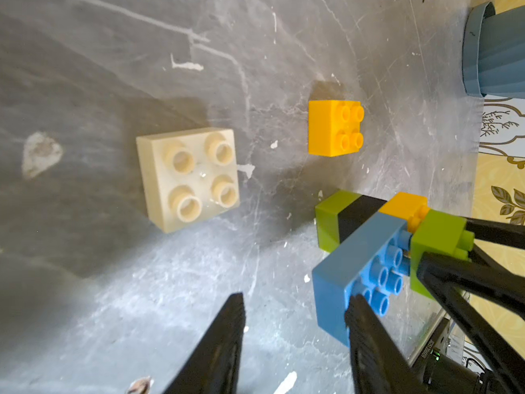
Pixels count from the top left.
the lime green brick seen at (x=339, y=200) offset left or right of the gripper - Right by 0.033 m
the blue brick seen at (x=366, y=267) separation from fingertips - 0.045 m
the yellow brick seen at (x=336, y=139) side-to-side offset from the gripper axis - Right by 0.027 m
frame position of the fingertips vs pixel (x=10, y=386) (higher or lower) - Higher
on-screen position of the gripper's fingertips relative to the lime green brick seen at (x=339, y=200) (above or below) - Below
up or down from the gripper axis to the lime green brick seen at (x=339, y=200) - Down
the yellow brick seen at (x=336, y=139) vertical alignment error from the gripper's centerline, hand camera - Up by 0.026 m
